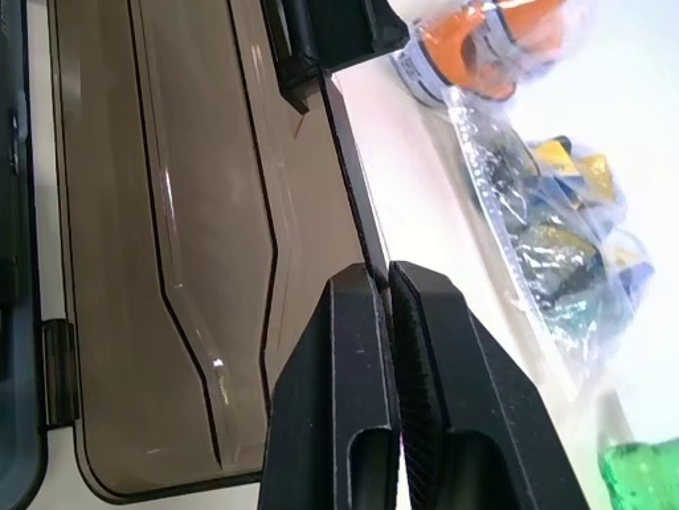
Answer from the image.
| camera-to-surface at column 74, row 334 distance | 14 centimeters |
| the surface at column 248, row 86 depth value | 12 centimeters |
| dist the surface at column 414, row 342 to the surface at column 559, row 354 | 42 centimeters |
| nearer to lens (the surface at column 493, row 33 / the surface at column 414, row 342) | the surface at column 414, row 342 |
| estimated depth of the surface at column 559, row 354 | 45 centimeters |
